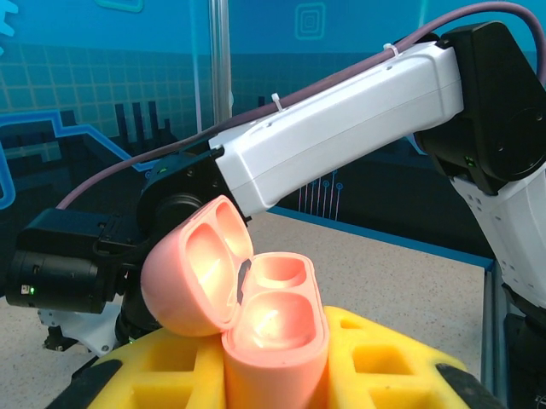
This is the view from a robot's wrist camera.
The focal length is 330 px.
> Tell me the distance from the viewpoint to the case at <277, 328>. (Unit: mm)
Estimated at 71 mm.
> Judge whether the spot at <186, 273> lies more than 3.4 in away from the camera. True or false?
false
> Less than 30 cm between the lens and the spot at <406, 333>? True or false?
false
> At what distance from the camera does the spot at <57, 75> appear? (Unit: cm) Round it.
It's 59 cm away.
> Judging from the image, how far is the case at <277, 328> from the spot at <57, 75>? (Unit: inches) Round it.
Approximately 28 in.
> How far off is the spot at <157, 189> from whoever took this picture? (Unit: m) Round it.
Estimated at 0.21 m.
